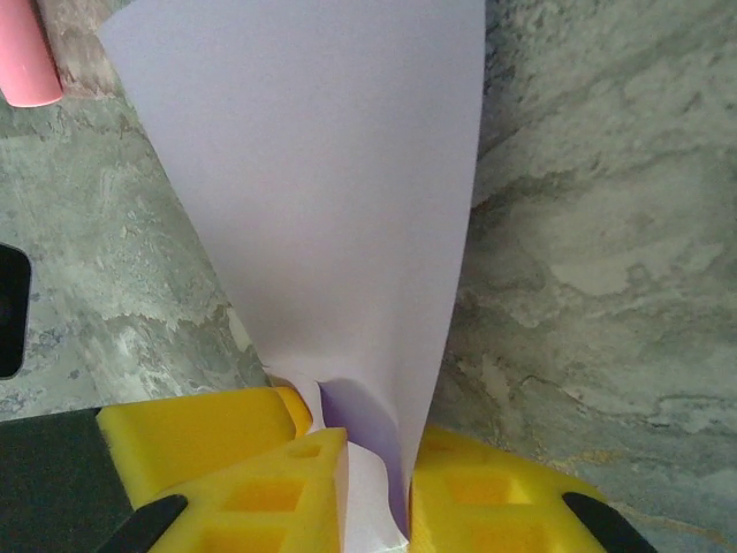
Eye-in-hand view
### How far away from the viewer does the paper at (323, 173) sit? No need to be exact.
roughly 9 cm

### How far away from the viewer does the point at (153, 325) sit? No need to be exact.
roughly 25 cm

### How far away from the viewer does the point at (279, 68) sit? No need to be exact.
roughly 8 cm

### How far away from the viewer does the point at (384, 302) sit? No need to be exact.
roughly 9 cm

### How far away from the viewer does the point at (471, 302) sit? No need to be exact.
roughly 8 cm

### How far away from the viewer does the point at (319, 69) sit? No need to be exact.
roughly 8 cm

